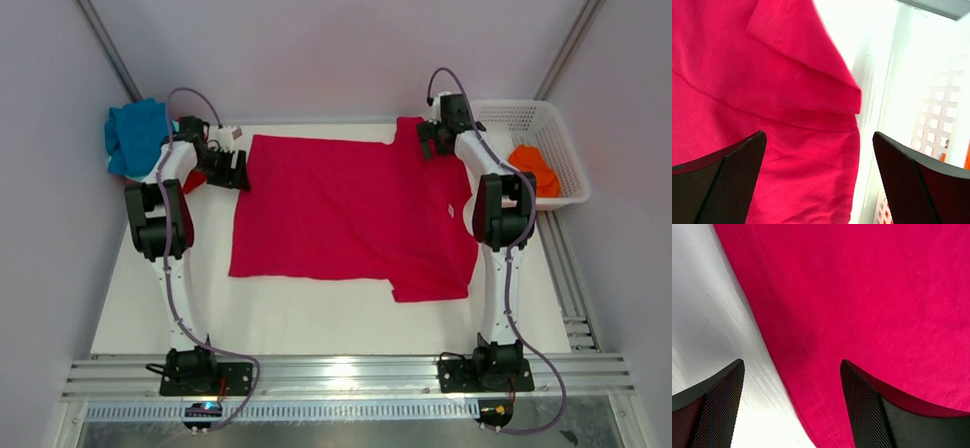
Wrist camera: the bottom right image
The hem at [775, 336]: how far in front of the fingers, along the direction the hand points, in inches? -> 0.8 in
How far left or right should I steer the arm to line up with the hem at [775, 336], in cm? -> 1.1 cm left
